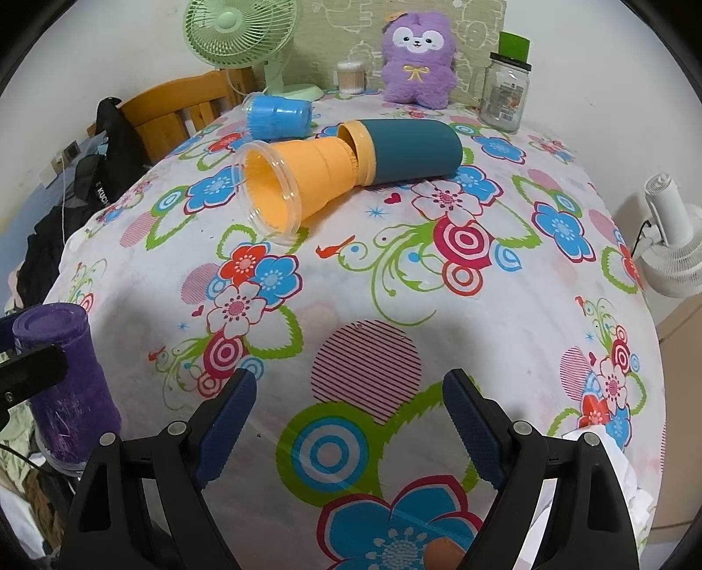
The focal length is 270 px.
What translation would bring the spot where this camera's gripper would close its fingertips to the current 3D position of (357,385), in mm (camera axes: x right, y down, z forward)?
(3, 8, 7)

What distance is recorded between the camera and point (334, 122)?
33.8cm

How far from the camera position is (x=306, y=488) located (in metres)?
0.11

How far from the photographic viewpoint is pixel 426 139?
200 millimetres

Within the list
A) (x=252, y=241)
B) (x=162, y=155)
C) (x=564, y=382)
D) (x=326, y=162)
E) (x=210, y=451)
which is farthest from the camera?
(x=162, y=155)

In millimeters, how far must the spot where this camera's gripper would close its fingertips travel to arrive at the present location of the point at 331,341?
28

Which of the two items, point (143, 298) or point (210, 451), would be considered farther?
point (143, 298)

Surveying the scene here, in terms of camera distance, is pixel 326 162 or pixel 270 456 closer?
pixel 270 456

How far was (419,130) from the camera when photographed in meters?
0.20

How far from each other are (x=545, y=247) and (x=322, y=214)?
0.20m

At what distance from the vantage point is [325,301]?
16.6cm

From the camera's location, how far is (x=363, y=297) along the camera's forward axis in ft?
0.55

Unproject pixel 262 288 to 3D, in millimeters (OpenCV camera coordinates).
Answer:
(-58, -8, 175)

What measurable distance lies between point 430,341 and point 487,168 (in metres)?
0.24

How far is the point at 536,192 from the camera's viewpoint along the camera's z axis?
0.23 metres

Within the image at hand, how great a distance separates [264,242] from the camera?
0.653 ft

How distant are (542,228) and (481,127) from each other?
0.862 feet

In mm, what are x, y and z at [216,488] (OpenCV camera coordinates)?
(-70, 100, 105)

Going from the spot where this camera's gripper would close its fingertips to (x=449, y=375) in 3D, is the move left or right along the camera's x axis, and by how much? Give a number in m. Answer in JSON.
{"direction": "right", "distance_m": 0.042}

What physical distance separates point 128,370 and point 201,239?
127 millimetres

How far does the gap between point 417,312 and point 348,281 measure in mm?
48

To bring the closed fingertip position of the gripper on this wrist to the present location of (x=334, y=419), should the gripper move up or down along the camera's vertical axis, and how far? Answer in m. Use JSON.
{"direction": "down", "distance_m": 0.024}

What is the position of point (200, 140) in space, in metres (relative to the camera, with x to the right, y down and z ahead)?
(-0.263, -0.282, 0.363)

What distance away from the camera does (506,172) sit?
253 millimetres

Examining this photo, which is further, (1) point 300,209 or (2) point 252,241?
(2) point 252,241

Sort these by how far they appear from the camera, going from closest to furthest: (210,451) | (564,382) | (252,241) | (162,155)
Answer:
(210,451), (564,382), (252,241), (162,155)

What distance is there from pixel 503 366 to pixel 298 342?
0.397 ft
